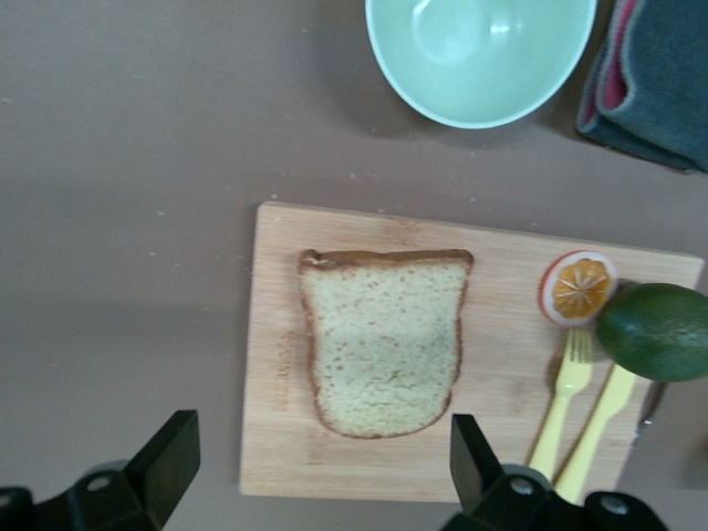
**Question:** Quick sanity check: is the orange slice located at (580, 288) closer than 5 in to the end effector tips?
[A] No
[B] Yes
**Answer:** [A]

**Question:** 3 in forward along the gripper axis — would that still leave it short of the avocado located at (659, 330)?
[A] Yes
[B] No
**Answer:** [A]

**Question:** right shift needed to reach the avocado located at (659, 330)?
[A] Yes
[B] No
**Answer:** [A]

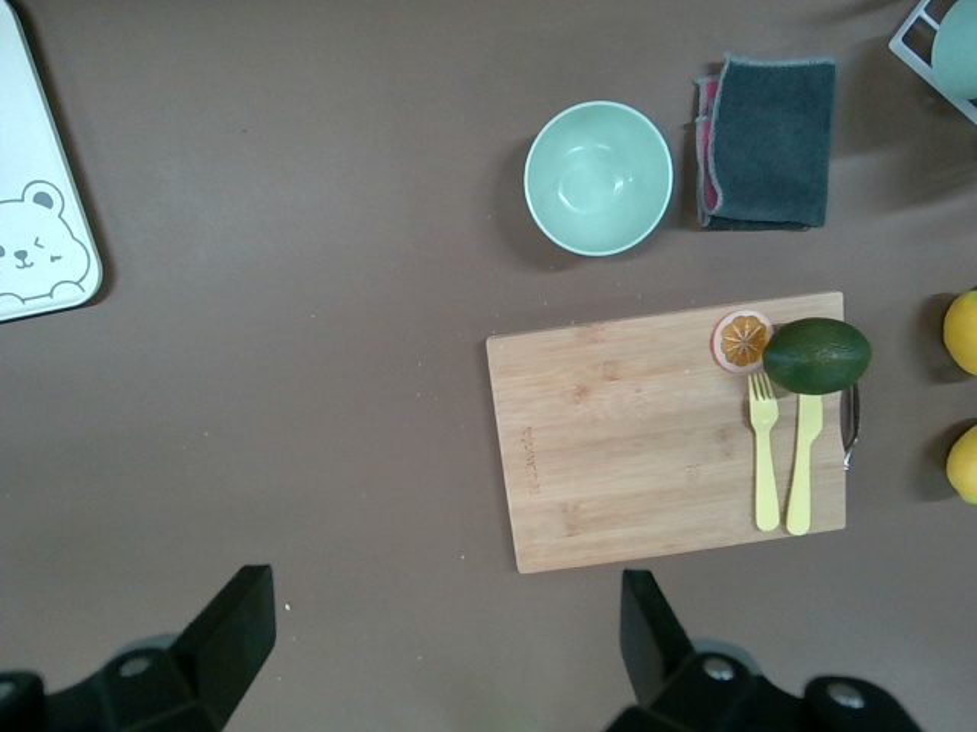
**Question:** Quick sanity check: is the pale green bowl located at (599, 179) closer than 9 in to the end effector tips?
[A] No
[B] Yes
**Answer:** [A]

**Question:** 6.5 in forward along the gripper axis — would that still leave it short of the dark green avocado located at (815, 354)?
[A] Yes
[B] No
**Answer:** [A]

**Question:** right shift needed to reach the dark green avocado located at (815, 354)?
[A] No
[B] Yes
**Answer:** [B]

